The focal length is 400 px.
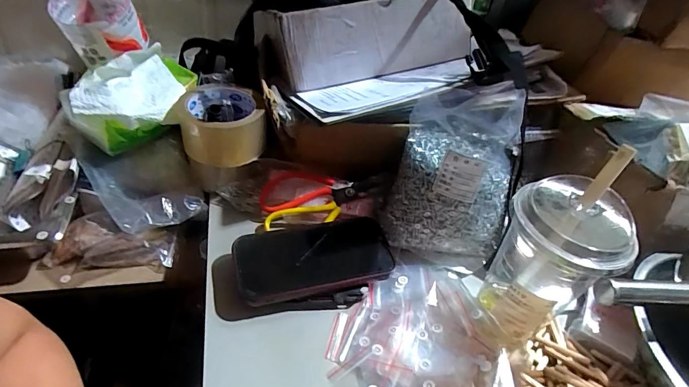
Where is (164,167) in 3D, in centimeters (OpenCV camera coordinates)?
(-22.2, -3.2, 48.8)

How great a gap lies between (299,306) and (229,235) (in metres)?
0.122

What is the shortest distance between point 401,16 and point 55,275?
507 millimetres

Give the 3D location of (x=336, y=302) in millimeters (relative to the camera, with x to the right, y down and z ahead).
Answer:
(-8, 110, 398)

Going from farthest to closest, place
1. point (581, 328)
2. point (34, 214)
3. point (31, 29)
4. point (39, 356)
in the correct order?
point (31, 29)
point (34, 214)
point (581, 328)
point (39, 356)

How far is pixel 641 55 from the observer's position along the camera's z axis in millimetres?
486

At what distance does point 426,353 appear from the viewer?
361 millimetres

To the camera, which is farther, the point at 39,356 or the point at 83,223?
the point at 83,223

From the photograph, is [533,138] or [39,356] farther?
[533,138]

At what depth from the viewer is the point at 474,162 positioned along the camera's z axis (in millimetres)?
387

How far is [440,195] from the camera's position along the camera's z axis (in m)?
0.409

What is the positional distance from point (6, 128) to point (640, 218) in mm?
743

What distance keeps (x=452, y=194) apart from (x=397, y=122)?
0.344 ft

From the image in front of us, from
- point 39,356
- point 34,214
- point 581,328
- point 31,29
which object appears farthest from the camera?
point 31,29

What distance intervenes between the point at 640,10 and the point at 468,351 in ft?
1.415

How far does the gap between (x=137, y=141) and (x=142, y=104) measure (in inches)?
2.10

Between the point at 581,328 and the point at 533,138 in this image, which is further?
the point at 533,138

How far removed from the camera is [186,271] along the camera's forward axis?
1.656 ft

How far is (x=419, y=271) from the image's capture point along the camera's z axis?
429 millimetres

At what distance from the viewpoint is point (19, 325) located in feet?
1.087

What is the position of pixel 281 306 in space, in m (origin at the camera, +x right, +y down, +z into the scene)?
(-0.061, 0.109, 0.384)

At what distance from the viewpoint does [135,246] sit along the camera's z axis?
1.574ft

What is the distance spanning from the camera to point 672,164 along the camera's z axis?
0.373 m
